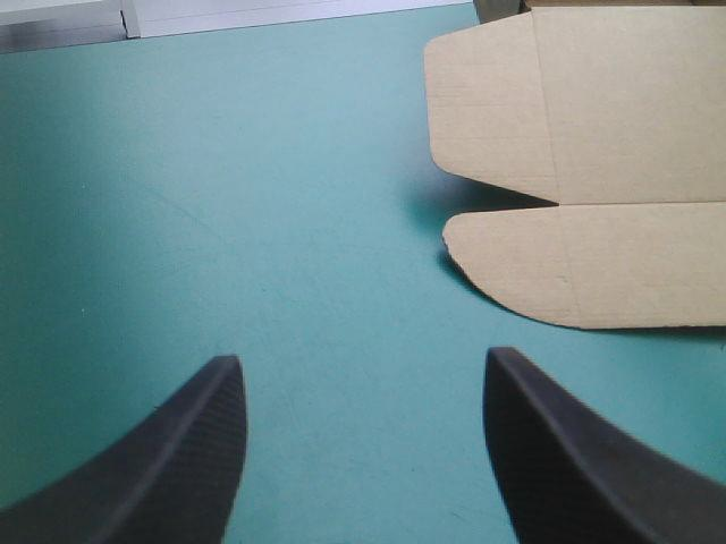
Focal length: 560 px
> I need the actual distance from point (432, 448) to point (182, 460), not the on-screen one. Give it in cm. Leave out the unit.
25.9
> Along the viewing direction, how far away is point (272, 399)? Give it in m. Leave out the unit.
0.334
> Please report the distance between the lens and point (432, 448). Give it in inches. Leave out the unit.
12.6
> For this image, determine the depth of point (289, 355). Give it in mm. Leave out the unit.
355
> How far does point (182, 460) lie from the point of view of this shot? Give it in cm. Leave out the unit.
8.4
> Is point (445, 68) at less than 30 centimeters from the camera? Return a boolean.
False
